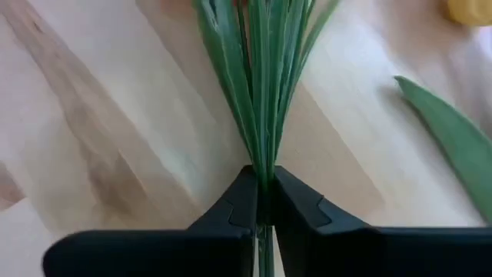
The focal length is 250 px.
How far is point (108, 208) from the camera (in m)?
0.114
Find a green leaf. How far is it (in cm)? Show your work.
Position in the image: (465, 143)
Endpoints: (443, 150), (476, 128)
Size in the image = √((476 − 443)² + (150 − 128)²) = 40 px
Physical size ≈ 1.8 cm
Distance = focal length × physical size / size in the image = 250 × 1.8 / 40 = 11.2 cm
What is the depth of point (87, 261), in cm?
3.4
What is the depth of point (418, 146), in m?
0.124
